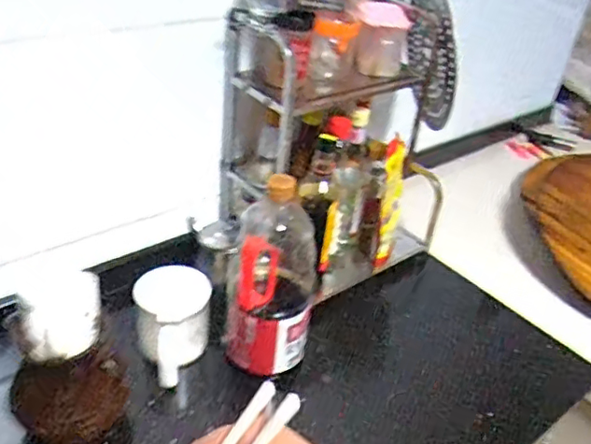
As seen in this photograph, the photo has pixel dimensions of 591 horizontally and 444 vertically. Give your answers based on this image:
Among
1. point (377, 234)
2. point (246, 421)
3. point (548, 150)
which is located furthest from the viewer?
point (548, 150)

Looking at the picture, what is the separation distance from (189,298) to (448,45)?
0.549 m

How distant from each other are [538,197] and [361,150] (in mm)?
394

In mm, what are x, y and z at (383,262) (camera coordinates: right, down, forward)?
(150, 69, 1036)

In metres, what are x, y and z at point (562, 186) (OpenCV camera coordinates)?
(0.523, -0.070, 1.179)

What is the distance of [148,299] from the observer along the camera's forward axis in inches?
31.56

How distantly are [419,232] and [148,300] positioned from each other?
563mm

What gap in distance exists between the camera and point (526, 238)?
1.097 meters

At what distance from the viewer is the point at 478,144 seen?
59.66 inches

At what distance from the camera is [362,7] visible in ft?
2.910

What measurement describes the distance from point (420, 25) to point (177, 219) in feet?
1.710

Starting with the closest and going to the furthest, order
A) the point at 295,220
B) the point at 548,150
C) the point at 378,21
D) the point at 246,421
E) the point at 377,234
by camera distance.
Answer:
the point at 246,421 < the point at 295,220 < the point at 378,21 < the point at 377,234 < the point at 548,150

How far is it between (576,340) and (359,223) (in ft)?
1.295

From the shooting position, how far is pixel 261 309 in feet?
2.540

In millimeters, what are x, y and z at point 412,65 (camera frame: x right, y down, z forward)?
(206, -275, 1062)

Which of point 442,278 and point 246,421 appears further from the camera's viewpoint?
point 442,278

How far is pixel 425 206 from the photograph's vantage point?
1.129 metres

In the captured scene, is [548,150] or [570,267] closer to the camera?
[570,267]

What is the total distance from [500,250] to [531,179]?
0.787 feet

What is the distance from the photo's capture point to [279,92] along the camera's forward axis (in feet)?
2.795

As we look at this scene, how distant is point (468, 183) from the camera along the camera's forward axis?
141.8cm

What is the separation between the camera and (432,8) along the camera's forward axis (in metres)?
0.935

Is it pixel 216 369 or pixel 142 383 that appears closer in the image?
pixel 142 383
